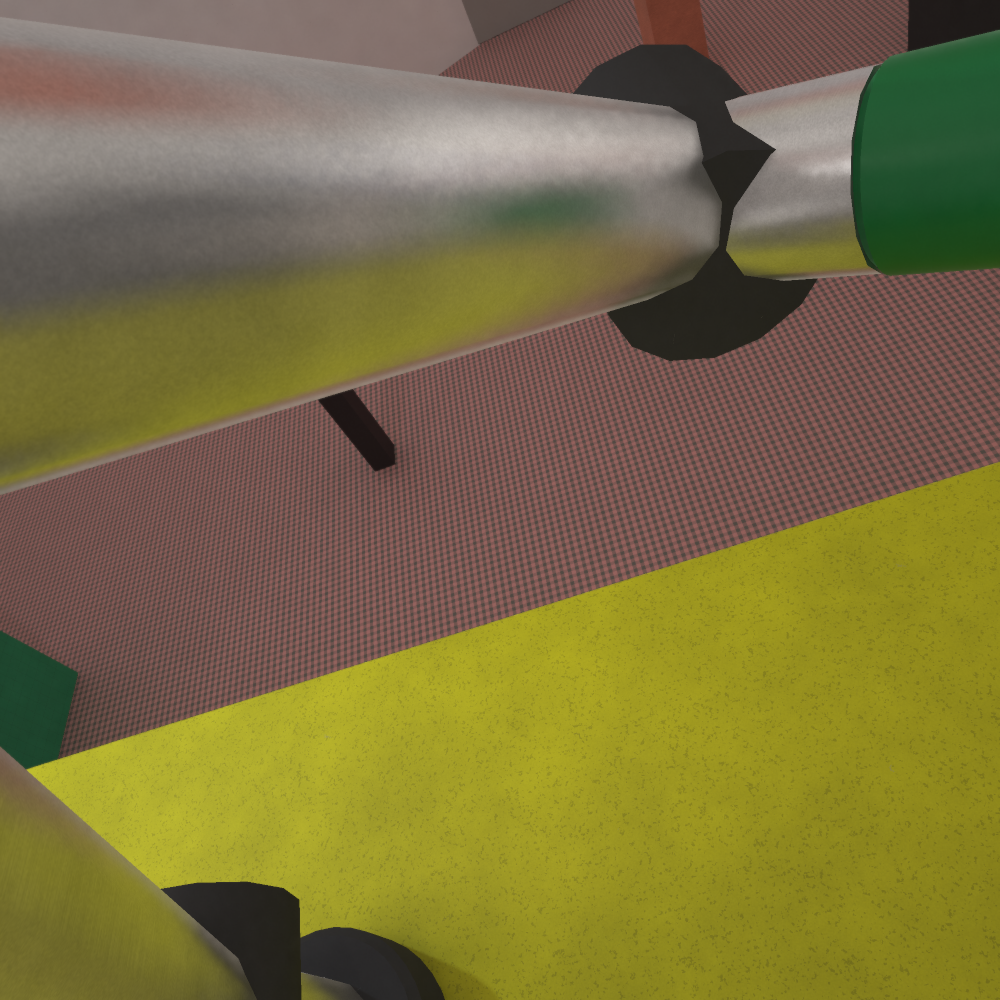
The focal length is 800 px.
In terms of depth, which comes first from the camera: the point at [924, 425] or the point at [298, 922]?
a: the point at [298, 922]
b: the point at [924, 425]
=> a
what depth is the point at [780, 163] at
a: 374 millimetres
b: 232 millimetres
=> b
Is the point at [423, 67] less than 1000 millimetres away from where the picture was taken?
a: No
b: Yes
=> a
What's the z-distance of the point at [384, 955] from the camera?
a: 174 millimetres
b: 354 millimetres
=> b
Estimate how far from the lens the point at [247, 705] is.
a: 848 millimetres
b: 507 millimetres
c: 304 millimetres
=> b
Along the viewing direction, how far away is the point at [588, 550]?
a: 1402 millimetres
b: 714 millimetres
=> a
